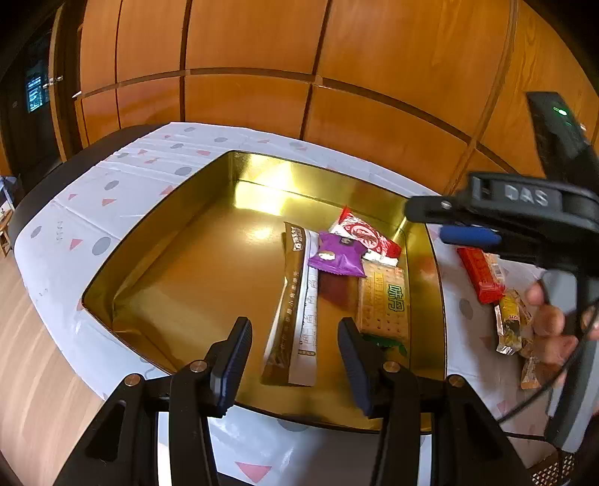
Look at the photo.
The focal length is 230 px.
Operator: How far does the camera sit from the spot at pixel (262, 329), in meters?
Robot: about 0.19 meters
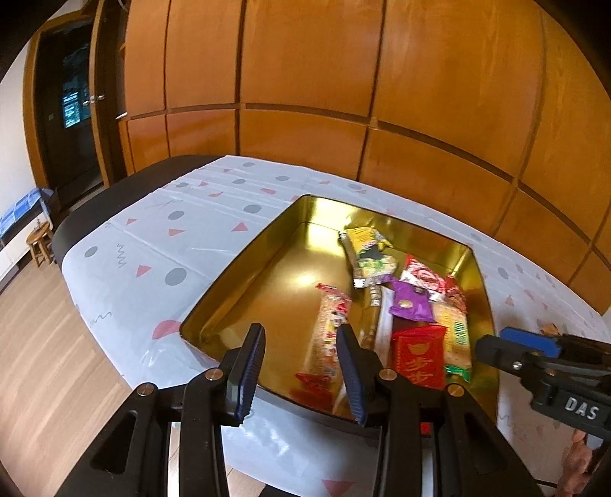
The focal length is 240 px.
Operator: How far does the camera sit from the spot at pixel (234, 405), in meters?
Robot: about 0.07 meters
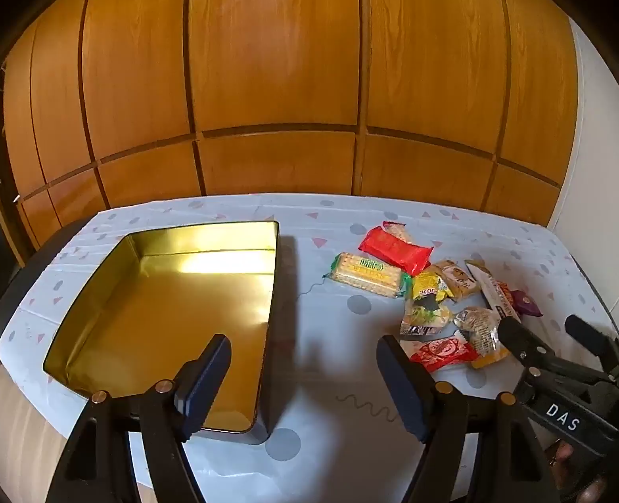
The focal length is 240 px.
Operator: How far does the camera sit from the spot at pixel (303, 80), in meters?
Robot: about 0.42 meters
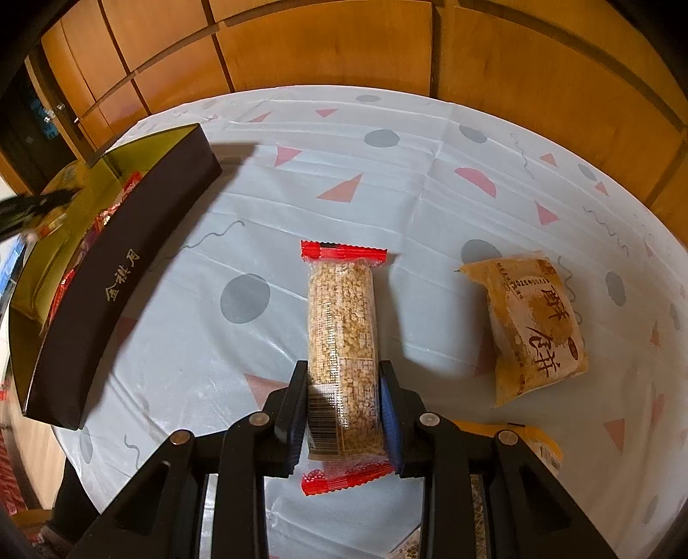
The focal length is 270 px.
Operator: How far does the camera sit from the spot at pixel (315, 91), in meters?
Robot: about 0.28 meters
